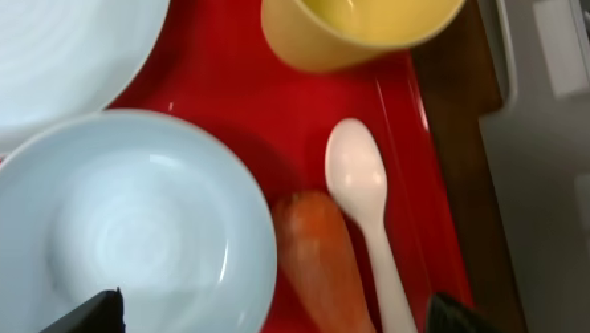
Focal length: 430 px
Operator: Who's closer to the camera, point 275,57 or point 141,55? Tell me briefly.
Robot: Point 141,55, I think.
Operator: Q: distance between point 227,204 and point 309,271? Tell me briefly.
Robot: Roughly 5.0 centimetres in a straight line.
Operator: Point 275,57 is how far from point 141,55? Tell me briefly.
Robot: I get 6.8 centimetres.
